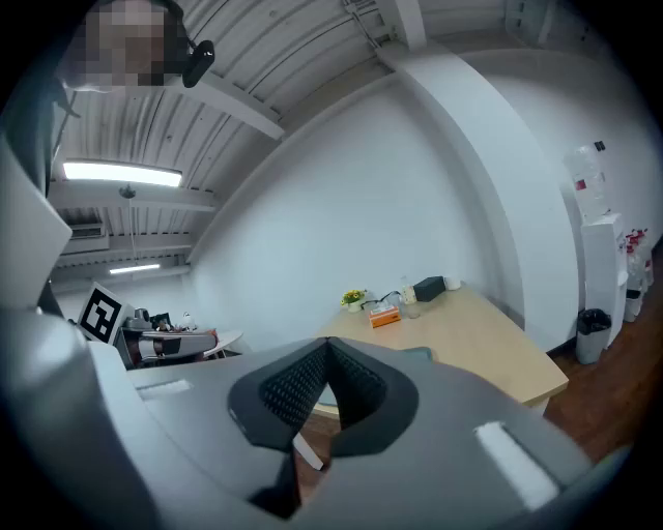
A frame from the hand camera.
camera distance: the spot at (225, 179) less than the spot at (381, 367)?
nope
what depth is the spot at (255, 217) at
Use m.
Maybe 1.83 metres.
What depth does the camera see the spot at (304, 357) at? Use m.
0.08 metres from the camera.
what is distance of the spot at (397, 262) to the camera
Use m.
1.14 metres.
